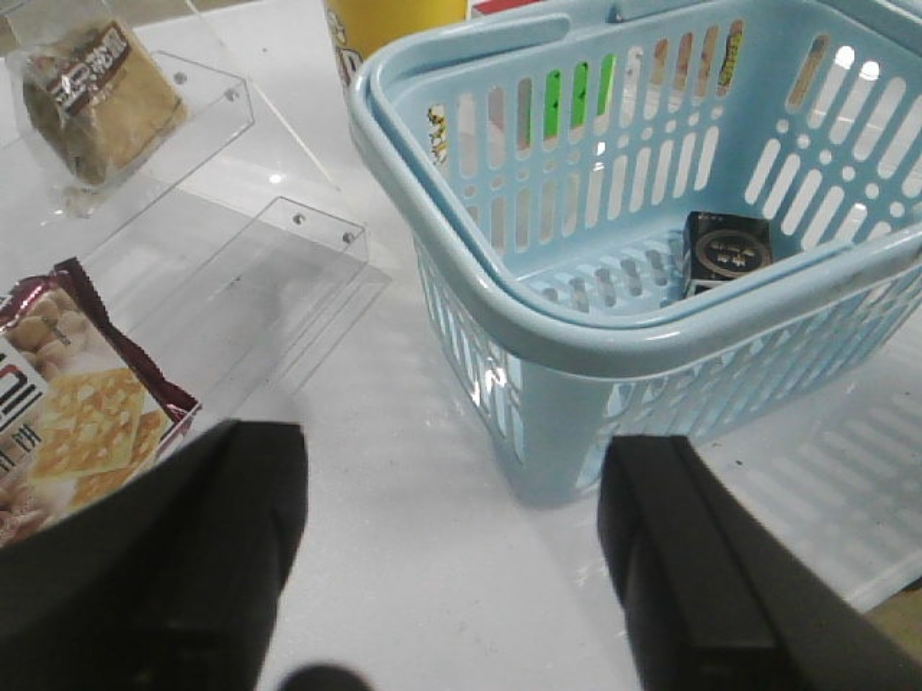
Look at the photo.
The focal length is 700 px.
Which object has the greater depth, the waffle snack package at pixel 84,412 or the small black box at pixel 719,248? the small black box
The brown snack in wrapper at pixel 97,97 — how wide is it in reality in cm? 7.4 cm wide.
